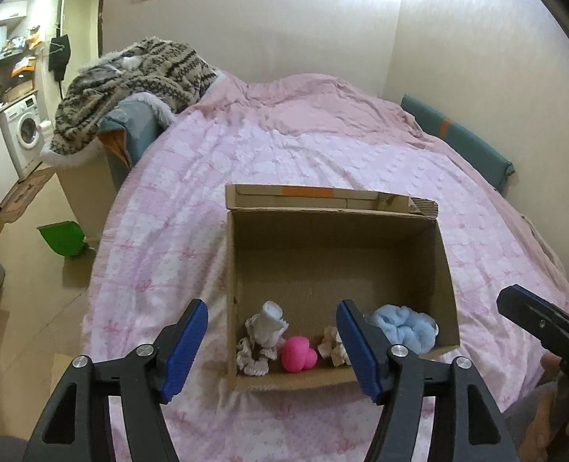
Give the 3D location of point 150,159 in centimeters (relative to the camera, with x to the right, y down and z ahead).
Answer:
(-28.5, -15.6, 43.9)

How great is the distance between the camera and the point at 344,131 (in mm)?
1012

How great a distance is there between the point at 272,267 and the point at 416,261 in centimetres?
22.4

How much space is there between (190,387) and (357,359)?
0.233 metres

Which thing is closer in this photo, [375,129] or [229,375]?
[229,375]

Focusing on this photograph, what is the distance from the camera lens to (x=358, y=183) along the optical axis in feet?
1.964

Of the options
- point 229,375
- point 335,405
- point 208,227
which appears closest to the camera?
point 229,375

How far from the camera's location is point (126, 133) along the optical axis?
37.7cm

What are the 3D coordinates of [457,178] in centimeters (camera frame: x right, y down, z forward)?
(70.7, -21.6, 77.3)

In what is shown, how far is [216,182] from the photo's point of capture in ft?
1.688

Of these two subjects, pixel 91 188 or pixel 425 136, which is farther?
pixel 425 136

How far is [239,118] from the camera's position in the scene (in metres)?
0.854

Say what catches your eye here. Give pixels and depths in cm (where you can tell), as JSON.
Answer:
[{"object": "white soft toy", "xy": [271, 323], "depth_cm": 24.5}, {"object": "pink quilt", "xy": [314, 150], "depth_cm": 74.9}, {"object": "pink plush", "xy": [299, 354], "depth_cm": 25.0}, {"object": "light blue fluffy cloth", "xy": [405, 328], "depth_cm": 26.7}, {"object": "green dustpan", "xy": [63, 239]}, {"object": "open cardboard box", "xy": [337, 247], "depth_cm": 36.0}]

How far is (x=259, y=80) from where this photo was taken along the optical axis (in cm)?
139.1

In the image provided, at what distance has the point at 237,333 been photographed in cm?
28.0

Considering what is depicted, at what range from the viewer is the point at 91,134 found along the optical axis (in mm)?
463

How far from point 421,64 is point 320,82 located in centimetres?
76.1

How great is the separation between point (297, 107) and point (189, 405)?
1.307 meters
